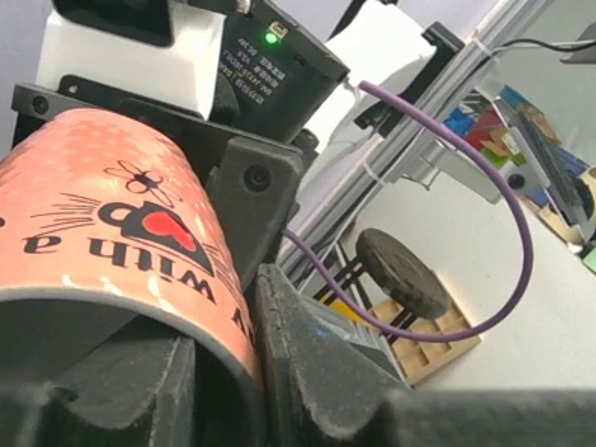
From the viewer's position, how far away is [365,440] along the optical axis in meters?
0.04

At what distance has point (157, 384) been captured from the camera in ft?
0.26

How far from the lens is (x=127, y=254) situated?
0.337 feet

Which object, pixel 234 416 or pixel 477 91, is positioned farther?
pixel 477 91

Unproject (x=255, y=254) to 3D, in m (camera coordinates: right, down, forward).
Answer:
(-0.012, 0.008, 0.179)

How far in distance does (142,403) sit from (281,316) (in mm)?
40

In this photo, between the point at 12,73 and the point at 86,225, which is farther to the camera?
the point at 12,73

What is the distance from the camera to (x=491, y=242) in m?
2.84

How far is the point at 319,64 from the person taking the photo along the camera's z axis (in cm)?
26.1

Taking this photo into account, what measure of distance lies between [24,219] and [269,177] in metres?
0.09

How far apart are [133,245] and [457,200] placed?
302.6cm

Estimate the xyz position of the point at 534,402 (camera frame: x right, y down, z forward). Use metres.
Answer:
(0.012, 0.009, 0.035)

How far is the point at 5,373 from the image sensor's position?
128mm

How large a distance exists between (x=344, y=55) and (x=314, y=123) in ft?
0.26

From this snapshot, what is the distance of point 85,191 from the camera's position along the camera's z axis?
0.12 meters

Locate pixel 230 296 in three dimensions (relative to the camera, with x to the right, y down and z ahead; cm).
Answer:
(-1.2, 1.3, 11.6)

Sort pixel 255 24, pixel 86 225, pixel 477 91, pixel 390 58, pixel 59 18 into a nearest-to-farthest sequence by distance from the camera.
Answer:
1. pixel 86 225
2. pixel 59 18
3. pixel 255 24
4. pixel 390 58
5. pixel 477 91

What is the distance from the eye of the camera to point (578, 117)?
3.22 m

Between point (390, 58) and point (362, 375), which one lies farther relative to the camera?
point (390, 58)

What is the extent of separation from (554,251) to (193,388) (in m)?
2.71

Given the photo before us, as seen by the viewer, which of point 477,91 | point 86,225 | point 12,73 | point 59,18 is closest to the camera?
point 86,225

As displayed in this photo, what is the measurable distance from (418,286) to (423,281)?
0.07 metres

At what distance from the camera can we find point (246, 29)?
258 mm
